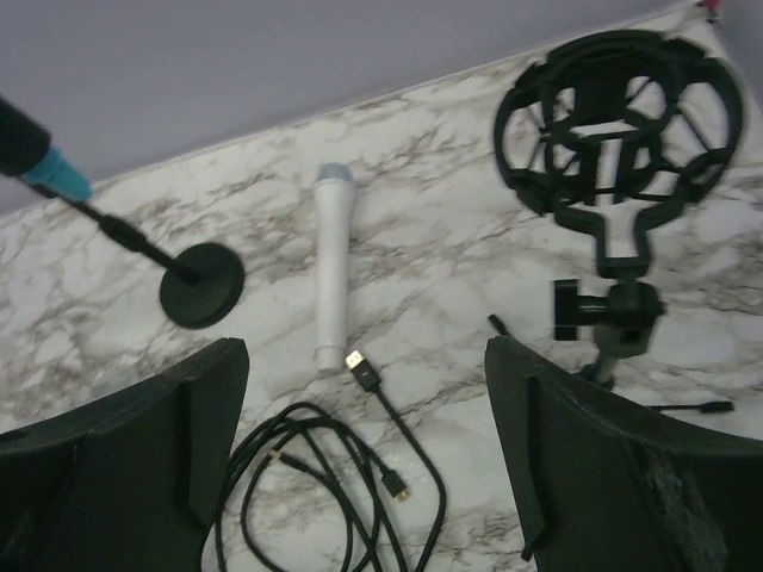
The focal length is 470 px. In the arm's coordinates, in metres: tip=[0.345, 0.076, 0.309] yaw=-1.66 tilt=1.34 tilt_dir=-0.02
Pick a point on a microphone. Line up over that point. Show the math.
Microphone: pixel (335, 187)
Where the gripper would land: (476, 455)
Offset right in the picture ≈ -0.121 m
Offset up in the picture ≈ 0.274 m
Picture right, in the arm's axes = (cos(yaw), sin(yaw)) = (cos(-1.66), sin(-1.66)) = (-0.089, -0.996)
Picture up, in the arm's axes = (-sin(yaw), cos(yaw)) = (0.996, -0.089)
Move = offset right × picture right + offset up × picture up = -0.121 × (-0.089, -0.996) + 0.274 × (0.996, -0.089) = (0.284, 0.096) m
New position = tip + move = (0.345, 0.076) + (0.284, 0.096) = (0.629, 0.172) m
Distance to move = √(0.284² + 0.096²) = 0.300 m
Already lined up (within 0.02 m)? 0.300 ≥ 0.02, so no
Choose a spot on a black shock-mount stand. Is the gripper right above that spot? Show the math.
Black shock-mount stand: pixel (608, 68)
Where the gripper would land: (476, 455)
Offset right in the picture ≈ 0.099 m
Offset up in the picture ≈ 0.120 m
Picture right, in the arm's axes = (cos(yaw), sin(yaw)) = (cos(-1.66), sin(-1.66)) = (-0.089, -0.996)
Picture up, in the arm's axes = (-sin(yaw), cos(yaw)) = (0.996, -0.089)
Move = offset right × picture right + offset up × picture up = 0.099 × (-0.089, -0.996) + 0.120 × (0.996, -0.089) = (0.111, -0.109) m
New position = tip + move = (0.345, 0.076) + (0.111, -0.109) = (0.456, -0.033) m
Distance to move = √(0.111² + (-0.109)²) = 0.156 m
Lined up (within 0.02 m)? 0.156 ≥ 0.02, so no
